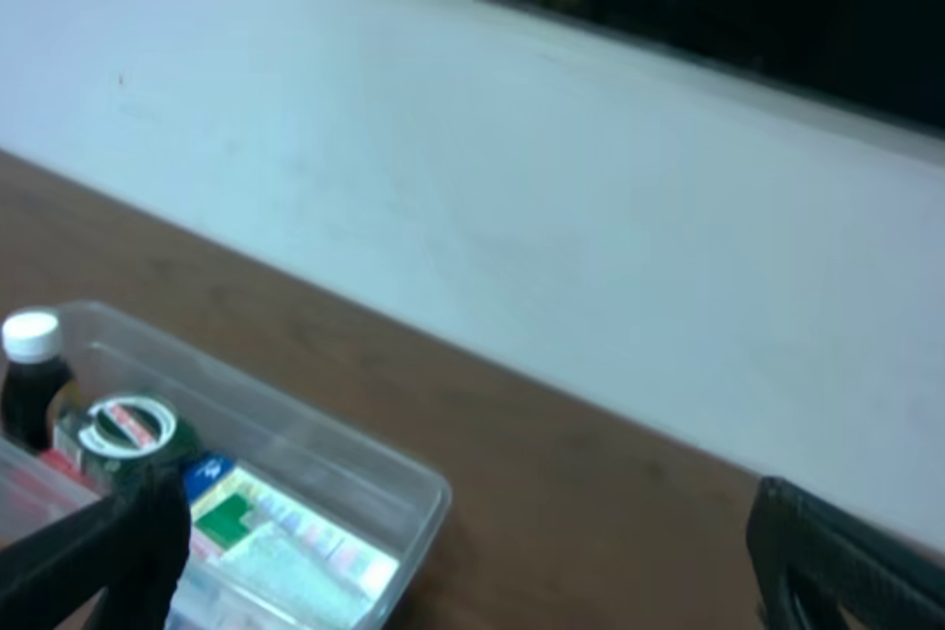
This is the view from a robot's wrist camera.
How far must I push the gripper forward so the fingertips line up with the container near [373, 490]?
Around 9 in

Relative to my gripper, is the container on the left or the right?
Left

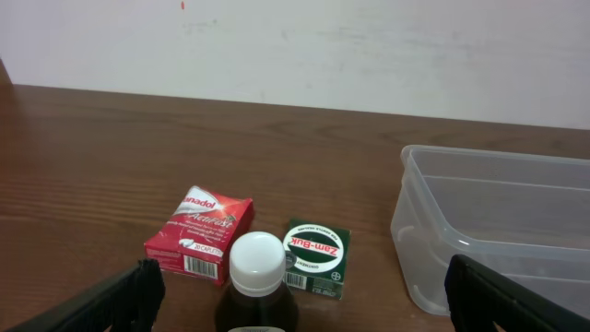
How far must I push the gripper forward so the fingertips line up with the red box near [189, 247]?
Around 5 in

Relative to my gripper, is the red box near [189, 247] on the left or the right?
Left

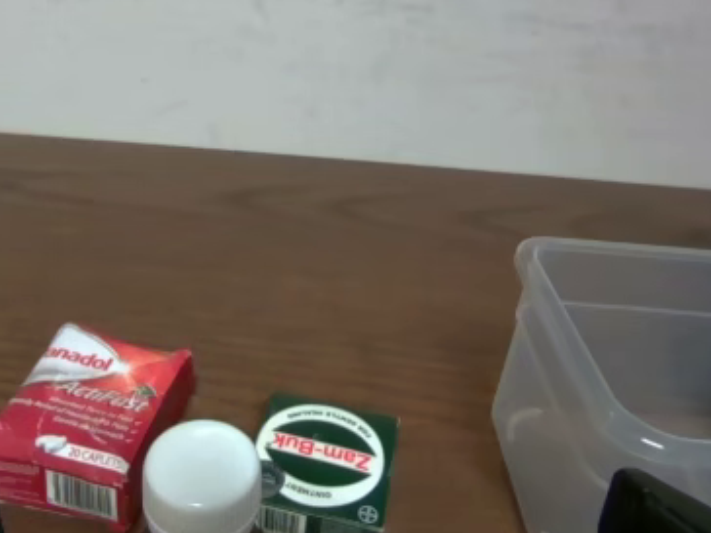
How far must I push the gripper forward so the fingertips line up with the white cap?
Around 2 in

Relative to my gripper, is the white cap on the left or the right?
Left

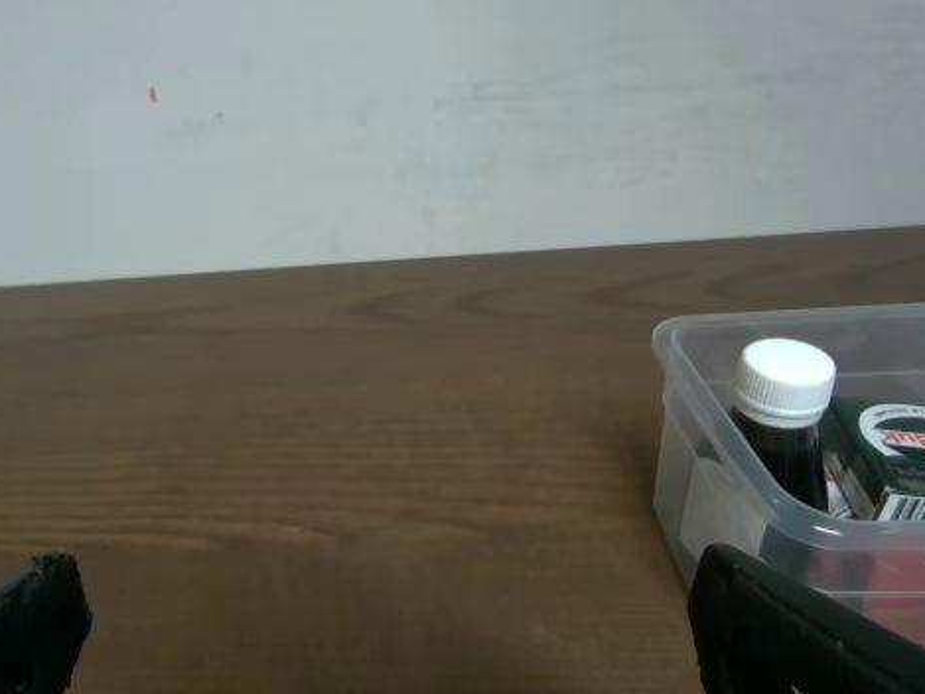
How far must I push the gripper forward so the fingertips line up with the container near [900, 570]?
Around 3 in

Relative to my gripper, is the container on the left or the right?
Right

